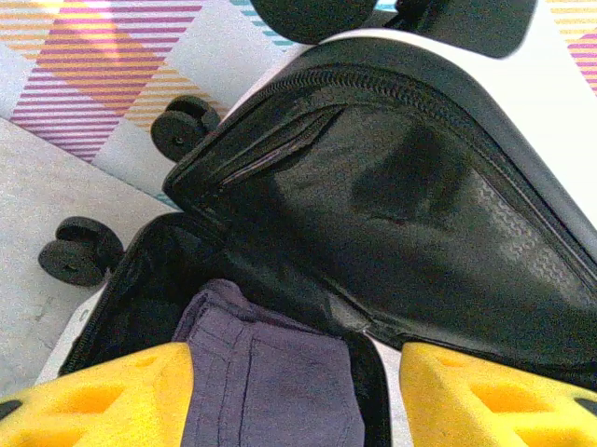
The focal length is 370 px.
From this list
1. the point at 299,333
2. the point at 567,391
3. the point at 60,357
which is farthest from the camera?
the point at 299,333

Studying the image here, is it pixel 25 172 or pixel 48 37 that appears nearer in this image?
pixel 48 37

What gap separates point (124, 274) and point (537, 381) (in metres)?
0.279

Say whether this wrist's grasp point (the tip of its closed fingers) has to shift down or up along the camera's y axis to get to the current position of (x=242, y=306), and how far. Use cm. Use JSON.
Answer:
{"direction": "down", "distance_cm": 5.0}

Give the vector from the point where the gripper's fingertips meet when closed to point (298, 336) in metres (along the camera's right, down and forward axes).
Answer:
(0.005, 0.093, 0.325)

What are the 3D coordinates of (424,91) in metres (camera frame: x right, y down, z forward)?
(0.045, -0.045, 0.124)

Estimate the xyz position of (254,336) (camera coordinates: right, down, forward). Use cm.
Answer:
(-4.1, 11.7, 38.1)

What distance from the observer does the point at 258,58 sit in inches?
13.76

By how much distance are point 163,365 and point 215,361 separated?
0.283 metres

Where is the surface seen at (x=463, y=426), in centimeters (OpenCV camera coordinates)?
(2.9, 3.4, 6.1)

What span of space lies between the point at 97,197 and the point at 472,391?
441mm

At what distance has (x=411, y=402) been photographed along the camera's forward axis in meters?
0.085

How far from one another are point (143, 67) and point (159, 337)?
25.5cm

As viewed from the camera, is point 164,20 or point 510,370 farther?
point 164,20

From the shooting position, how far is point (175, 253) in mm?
346

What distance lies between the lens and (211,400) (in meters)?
0.316

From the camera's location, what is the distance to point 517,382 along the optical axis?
0.227 feet

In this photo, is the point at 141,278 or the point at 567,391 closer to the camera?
the point at 567,391

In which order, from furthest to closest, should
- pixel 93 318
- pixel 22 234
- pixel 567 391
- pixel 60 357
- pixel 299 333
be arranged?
1. pixel 299 333
2. pixel 22 234
3. pixel 60 357
4. pixel 93 318
5. pixel 567 391

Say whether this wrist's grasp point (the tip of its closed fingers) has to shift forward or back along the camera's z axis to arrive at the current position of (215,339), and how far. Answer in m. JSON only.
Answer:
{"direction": "forward", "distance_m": 0.253}

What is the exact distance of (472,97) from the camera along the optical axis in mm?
122

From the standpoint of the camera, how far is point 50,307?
1.099 feet

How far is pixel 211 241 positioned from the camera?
0.363 m

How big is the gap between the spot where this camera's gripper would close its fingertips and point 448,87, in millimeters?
101

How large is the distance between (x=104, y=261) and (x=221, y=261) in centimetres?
10.8

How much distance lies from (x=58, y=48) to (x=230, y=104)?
0.165 meters

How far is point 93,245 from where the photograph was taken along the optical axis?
1.087 feet
